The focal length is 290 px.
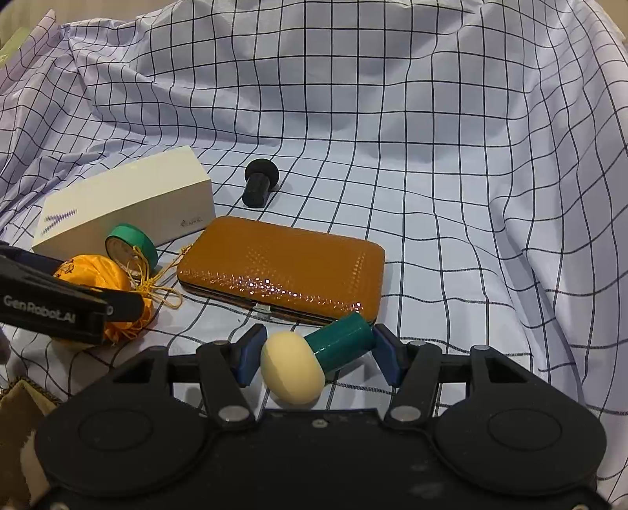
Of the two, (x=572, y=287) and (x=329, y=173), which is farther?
(x=329, y=173)

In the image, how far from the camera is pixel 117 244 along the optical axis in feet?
0.620

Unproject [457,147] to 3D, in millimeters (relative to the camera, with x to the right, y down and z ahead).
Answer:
(168, -139, 319)

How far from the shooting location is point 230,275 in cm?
19.8

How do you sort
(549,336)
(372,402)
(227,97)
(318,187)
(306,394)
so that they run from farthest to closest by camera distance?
(227,97), (318,187), (549,336), (372,402), (306,394)

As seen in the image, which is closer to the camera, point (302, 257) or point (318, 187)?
point (302, 257)

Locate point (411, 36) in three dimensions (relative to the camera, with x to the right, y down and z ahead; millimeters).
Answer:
(110, -278, 274)

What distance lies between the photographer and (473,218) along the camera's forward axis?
29.3 cm

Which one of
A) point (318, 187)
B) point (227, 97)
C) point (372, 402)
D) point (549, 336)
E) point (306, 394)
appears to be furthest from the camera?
point (227, 97)

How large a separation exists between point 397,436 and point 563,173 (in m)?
0.285

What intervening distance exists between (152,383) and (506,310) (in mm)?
220

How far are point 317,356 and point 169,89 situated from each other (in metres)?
0.415

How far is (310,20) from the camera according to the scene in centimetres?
28.3

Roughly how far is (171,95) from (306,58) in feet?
0.659

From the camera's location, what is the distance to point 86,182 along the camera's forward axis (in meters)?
0.219

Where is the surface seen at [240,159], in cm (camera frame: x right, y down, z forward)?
(-10.8, -13.2, 36.4)

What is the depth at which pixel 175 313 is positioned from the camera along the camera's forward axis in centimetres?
18.9

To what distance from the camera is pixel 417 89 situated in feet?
0.987

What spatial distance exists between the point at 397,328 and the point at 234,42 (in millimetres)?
402

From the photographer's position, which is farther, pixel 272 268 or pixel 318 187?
pixel 318 187

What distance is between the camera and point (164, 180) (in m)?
0.227

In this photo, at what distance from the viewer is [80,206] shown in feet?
0.628

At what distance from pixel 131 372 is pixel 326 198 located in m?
0.269
